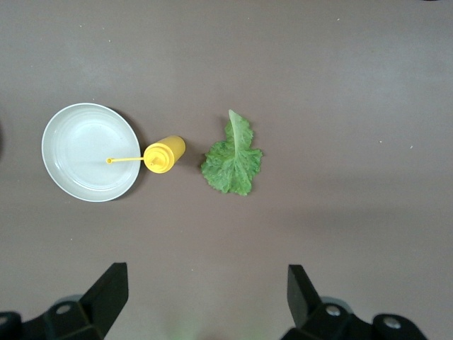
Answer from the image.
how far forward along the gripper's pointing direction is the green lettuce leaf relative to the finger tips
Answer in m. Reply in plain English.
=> Measured along the approach axis, the fingertips are short of the green lettuce leaf by 0.390 metres.
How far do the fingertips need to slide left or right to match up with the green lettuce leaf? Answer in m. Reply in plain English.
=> For the fingers to line up with the green lettuce leaf, the hand should shift 0.019 metres right.
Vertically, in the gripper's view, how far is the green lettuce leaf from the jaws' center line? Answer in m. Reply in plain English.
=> Looking through the wrist camera, the vertical separation between the gripper's forward line and the green lettuce leaf is 0.023 metres up.
